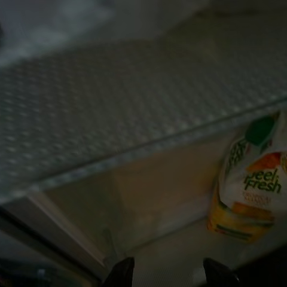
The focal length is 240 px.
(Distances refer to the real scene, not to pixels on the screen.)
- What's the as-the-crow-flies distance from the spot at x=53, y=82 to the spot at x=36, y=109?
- 2.5 cm.
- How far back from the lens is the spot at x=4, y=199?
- 12.8 cm.
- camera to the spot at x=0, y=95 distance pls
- 15.8 cm.
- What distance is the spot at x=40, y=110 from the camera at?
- 15.1 cm.
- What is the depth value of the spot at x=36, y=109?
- 15.2 cm.
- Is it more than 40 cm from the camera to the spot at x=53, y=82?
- Nope.
